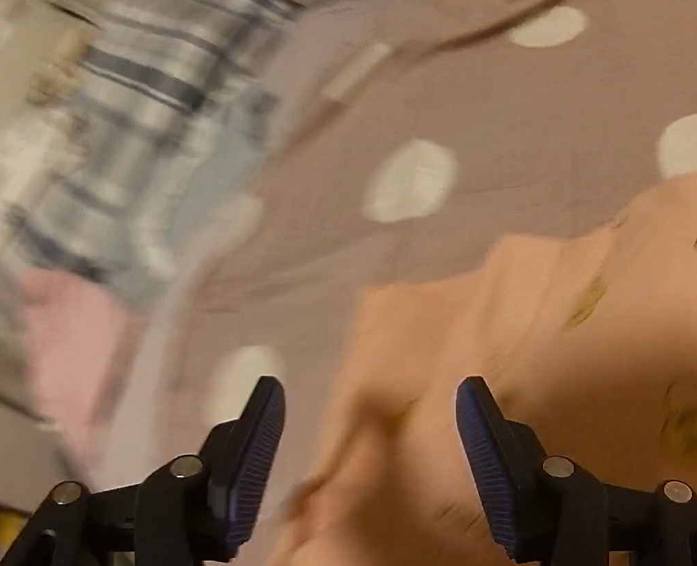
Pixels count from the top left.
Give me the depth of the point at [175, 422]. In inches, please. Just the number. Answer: 11.6
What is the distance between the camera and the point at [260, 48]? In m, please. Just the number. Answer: 0.568
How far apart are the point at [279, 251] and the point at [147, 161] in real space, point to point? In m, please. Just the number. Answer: 0.307
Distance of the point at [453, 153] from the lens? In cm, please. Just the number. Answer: 24.5
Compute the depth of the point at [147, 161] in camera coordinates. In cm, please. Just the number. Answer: 48.7
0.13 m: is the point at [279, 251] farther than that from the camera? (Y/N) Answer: Y
